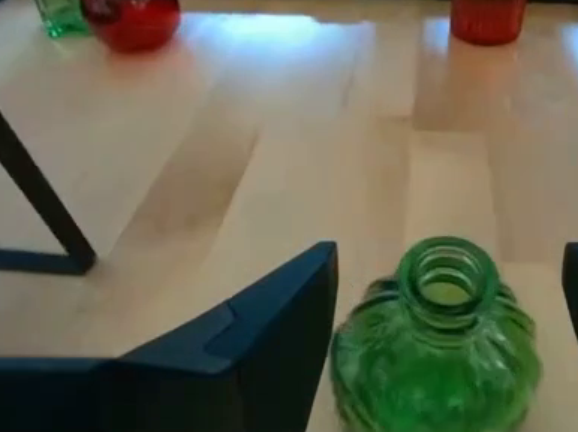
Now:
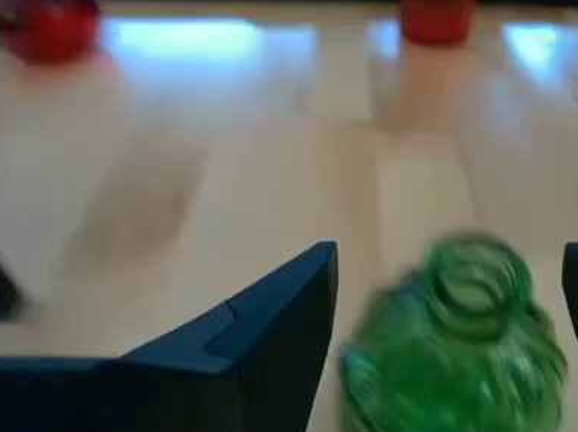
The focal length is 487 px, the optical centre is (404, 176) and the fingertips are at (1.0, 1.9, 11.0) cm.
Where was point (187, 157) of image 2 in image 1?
[240, 146]
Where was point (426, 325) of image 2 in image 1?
[402, 317]
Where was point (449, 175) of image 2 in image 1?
[477, 174]
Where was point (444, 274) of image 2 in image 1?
[419, 272]
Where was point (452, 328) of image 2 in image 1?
[424, 322]
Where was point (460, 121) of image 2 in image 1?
[495, 122]
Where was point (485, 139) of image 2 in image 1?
[520, 140]
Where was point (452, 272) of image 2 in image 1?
[427, 270]
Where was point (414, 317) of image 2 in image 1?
[394, 310]
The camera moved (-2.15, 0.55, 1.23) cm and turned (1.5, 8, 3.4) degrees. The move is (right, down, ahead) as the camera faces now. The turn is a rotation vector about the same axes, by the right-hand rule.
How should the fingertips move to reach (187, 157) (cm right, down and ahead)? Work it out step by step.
Same point in image 1: (240, 146)
Lens distortion: small
With the camera's turn undone = (240, 146) rotated by (-1.5, -8, -3.4) degrees = (159, 170)
Parallax in x = 159 - 187 = -28 px
Pixels from centre = 159 - 404 = -245 px
Depth = (focal length * move right - pixels from centre * move ahead) / parallax = (487 * (-2.15) - (-245) * 1.23) / (-28) = (-1047.05 - (-301.35)) / (-28) = -745.7 / (-28) = 26.6 cm
Right of the camera = (x - centre x) * depth / focal length = (187 - 404) * 26.6 / 487 = -11.9 cm
Down from the camera = (y - centre y) * depth / focal length = (157 - 176) * 26.6 / 487 = -1.0 cm
Offset = (right, down, depth) - fingertips = (-11.9, -1.0, 26.6) - (1.0, 1.9, 11.0) = (-12.9, -2.9, 15.6) cm
Between the fingers? no
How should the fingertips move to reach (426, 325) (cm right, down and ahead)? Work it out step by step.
Same point in image 1: (402, 317)
Lens distortion: small
With the camera's turn undone = (402, 317) rotated by (-1.5, -8, -3.4) degrees = (342, 334)
Parallax in x = 342 - 426 = -84 px
Pixels from centre = 342 - 404 = -62 px
Depth = (focal length * move right - pixels from centre * move ahead) / parallax = (487 * (-2.15) - (-62) * 1.23) / (-84) = (-1047.05 - (-76.26)) / (-84) = -970.79 / (-84) = 11.6 cm
Right of the camera = (x - centre x) * depth / focal length = (426 - 404) * 11.6 / 487 = 0.5 cm
Down from the camera = (y - centre y) * depth / focal length = (325 - 176) * 11.6 / 487 = 3.5 cm
Offset = (right, down, depth) - fingertips = (0.5, 3.5, 11.6) - (1.0, 1.9, 11.0) = (-0.5, 1.6, 0.6) cm
Between the fingers? maybe
